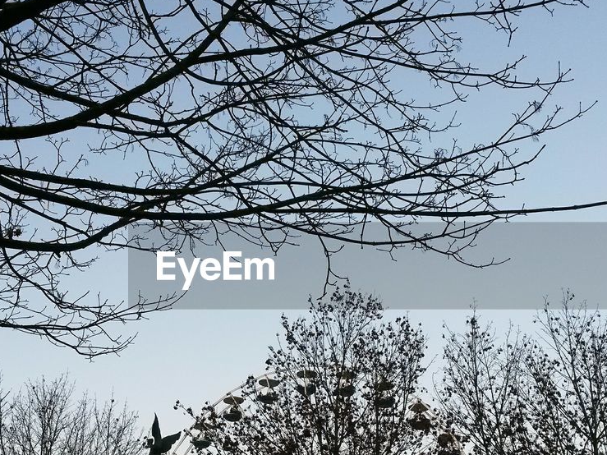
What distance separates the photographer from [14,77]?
15.2ft

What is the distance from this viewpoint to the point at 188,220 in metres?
4.29

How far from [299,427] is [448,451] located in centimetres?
311

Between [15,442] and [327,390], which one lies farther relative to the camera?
[15,442]

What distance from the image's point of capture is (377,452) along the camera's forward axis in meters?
17.8

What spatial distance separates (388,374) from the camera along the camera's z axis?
61.1 feet

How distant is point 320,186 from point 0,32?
1.68 meters

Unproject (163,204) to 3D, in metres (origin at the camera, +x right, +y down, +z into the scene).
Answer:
(-0.70, -0.11, 4.43)

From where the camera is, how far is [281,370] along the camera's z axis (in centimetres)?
1889

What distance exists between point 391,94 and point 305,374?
1423 centimetres

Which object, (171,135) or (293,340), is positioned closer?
(171,135)

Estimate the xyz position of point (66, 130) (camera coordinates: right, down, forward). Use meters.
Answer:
(-1.14, -0.47, 4.24)

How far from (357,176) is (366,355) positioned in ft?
47.8

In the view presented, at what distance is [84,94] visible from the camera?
4.93 m

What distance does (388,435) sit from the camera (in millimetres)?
18043

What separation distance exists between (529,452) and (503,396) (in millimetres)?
1278

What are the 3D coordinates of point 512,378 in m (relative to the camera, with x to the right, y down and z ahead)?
(4.31, 3.11, 18.11)

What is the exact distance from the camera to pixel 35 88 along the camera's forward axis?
4618mm

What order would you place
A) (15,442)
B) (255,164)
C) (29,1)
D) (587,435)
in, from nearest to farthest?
(29,1) < (255,164) < (587,435) < (15,442)

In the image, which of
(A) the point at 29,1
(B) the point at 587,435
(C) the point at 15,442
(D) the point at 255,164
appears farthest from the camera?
(C) the point at 15,442

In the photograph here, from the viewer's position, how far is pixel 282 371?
62.0 feet

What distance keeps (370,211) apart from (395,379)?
1469cm

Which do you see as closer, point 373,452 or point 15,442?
point 373,452
